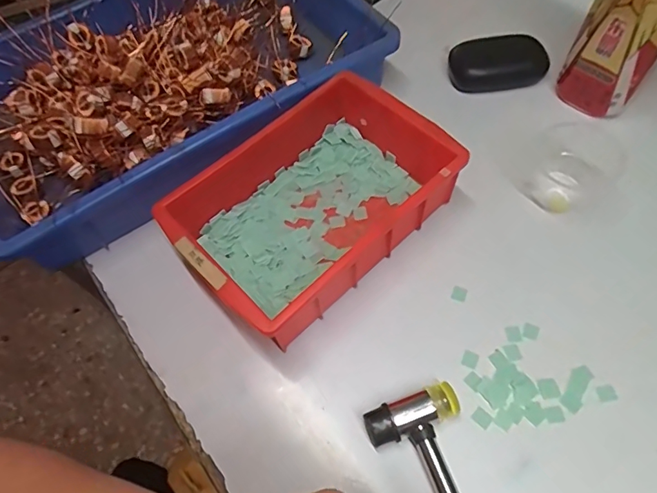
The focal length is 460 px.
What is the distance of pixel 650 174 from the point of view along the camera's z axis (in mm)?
381

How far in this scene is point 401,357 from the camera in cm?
32.8

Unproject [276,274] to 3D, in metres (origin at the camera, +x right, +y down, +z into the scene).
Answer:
(-0.040, 0.022, 0.356)

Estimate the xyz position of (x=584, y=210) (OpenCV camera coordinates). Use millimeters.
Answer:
(207, -29, 376)

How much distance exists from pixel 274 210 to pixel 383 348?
0.143 meters

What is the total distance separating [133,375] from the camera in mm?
1029

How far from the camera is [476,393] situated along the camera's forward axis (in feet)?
1.032

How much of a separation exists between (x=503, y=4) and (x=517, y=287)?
36.2 cm

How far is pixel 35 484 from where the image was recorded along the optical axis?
0.220 metres

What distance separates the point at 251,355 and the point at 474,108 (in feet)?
1.016

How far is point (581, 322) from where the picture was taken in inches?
13.18

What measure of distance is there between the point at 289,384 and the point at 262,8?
39.2 centimetres

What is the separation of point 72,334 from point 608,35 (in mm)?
1125

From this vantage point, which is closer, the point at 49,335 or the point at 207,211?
the point at 207,211

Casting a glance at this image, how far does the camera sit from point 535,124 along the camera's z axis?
423 millimetres

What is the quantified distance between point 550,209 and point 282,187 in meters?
0.224

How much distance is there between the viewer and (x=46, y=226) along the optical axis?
0.320 m

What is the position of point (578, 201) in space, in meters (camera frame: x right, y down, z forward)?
(0.204, -0.037, 0.378)

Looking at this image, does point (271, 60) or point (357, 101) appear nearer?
point (357, 101)

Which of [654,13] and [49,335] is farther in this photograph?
[49,335]

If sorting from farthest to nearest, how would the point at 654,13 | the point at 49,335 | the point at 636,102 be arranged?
1. the point at 49,335
2. the point at 636,102
3. the point at 654,13

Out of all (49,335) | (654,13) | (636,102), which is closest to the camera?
(654,13)

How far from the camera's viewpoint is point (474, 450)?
0.968ft
